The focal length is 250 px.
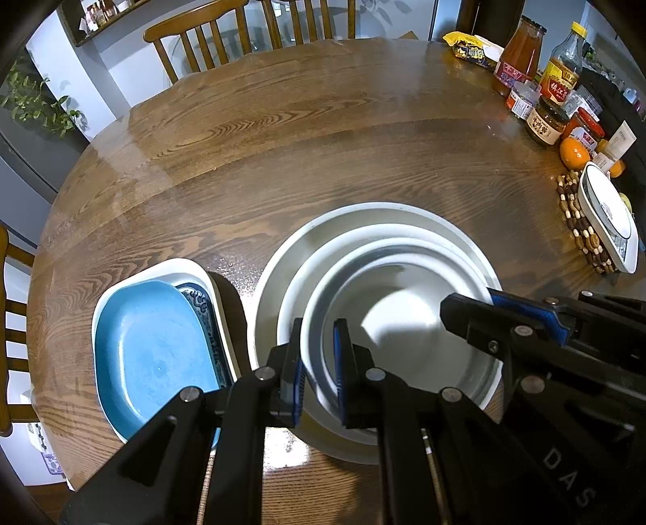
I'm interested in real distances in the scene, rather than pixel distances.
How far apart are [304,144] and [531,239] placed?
0.835ft

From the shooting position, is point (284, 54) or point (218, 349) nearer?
point (218, 349)

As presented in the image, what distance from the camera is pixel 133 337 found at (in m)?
0.16

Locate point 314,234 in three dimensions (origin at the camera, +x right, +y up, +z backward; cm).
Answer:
(-0.5, 1.6, -13.2)

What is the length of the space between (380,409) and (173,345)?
6.25 inches

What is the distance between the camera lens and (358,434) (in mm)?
88

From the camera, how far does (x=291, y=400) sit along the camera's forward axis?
68 millimetres

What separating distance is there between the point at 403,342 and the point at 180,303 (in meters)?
0.15

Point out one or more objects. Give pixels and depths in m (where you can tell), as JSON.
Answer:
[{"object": "white bowl", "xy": [404, 331], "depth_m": 0.134}, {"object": "orange", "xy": [573, 154]}, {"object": "wide pale plate", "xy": [363, 209], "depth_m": 0.133}, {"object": "white oval dish", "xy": [609, 218]}, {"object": "round wooden table", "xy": [324, 141], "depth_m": 0.232}, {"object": "blue oblong plate", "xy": [154, 356], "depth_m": 0.152}]

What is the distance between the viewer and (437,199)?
20.3cm

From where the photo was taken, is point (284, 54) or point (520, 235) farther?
point (284, 54)

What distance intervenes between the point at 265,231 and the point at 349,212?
0.292ft

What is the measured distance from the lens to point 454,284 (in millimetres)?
102

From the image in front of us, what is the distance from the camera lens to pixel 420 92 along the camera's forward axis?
0.27 m

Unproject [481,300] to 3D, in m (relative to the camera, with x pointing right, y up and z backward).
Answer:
(0.068, -0.016, -0.092)

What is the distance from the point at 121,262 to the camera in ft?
0.65

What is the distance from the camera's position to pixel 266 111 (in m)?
0.26

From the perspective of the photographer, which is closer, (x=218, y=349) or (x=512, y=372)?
(x=512, y=372)
